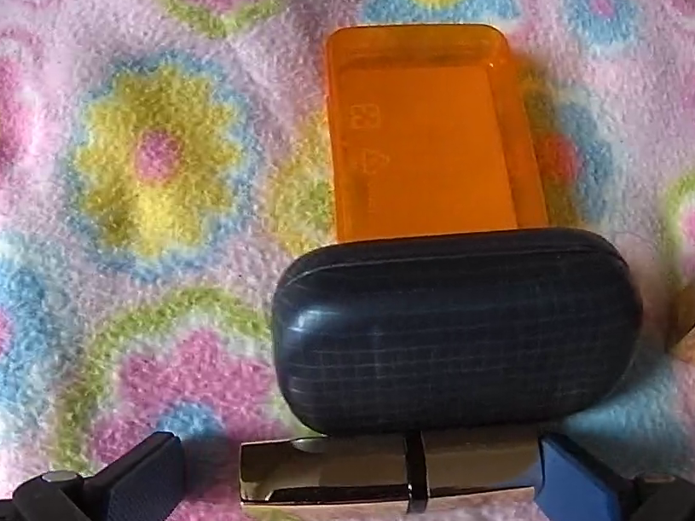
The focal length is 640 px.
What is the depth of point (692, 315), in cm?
16.5
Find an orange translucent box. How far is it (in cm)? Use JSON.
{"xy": [426, 136], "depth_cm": 17.7}
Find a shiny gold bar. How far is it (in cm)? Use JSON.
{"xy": [387, 475], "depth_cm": 13.9}
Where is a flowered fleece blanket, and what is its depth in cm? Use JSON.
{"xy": [201, 147], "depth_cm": 18.2}
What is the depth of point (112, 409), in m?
0.15
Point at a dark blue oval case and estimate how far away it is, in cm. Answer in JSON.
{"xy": [457, 331], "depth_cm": 13.1}
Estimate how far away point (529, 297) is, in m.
0.13
